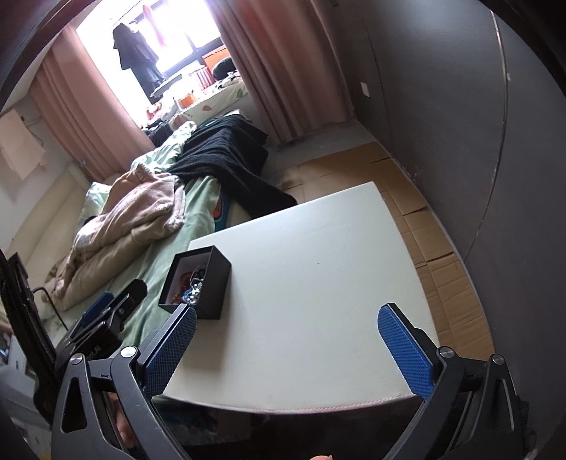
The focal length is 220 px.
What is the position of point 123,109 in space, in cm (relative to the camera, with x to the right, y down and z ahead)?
(-136.2, -112.4, 118.2)

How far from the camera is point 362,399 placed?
18.2 centimetres

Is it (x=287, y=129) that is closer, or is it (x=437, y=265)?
(x=437, y=265)

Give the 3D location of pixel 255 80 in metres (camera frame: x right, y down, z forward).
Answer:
(-0.206, -1.099, 1.155)

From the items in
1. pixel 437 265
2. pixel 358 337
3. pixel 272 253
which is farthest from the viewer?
pixel 437 265

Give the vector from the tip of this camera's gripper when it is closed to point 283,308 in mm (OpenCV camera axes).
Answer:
(-5, 54, 170)

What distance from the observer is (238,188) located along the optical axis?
0.83m

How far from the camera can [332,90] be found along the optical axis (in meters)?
1.22

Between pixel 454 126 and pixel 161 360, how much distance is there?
2.393 feet

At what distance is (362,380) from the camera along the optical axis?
197 millimetres

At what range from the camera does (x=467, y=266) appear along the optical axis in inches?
21.75

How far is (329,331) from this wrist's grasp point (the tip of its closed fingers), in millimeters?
152

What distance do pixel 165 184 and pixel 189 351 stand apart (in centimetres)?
57.0

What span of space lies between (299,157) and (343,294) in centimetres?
130.1

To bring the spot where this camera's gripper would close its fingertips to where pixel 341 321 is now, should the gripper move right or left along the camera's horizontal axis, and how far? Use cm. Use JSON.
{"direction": "right", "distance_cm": 6.8}

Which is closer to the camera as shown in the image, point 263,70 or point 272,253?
point 272,253

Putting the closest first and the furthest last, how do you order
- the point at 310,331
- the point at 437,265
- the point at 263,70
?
the point at 310,331, the point at 437,265, the point at 263,70

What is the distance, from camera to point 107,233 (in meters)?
0.56

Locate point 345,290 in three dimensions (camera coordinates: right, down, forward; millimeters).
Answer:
(78, 62, 279)

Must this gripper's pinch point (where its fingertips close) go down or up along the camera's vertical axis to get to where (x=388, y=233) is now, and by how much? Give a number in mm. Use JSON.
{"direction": "up", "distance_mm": 51}

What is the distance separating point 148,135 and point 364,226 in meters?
2.09

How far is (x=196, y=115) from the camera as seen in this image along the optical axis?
140.5cm

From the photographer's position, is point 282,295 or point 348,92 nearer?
point 282,295

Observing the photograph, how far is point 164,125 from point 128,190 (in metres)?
1.18

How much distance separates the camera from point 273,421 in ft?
1.60

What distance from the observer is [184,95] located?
1.60 metres

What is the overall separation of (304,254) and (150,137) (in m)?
1.94
